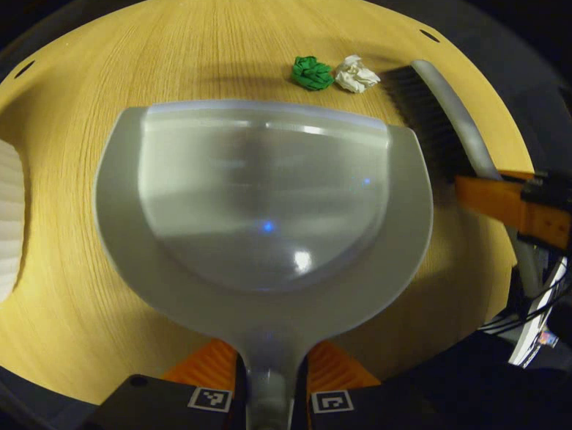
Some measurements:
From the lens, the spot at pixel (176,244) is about 5 inches away.
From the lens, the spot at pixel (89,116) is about 5 inches away.
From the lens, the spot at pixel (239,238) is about 6 inches away.
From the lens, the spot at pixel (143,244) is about 5 inches away.
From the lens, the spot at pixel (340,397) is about 2 inches away.
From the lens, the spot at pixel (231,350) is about 4 inches away.
